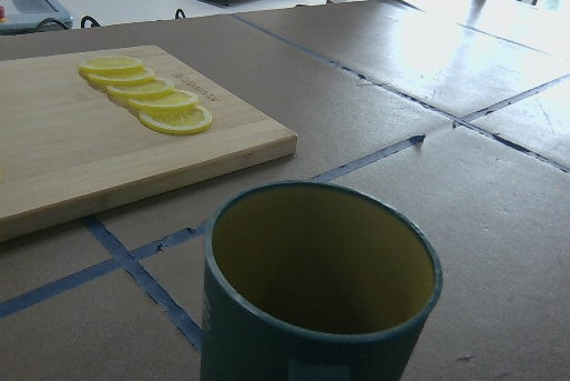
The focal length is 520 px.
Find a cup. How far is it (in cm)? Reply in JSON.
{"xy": [324, 279], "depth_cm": 22.6}
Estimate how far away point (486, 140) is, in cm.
51.3
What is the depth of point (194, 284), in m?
0.289
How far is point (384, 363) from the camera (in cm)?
15.6
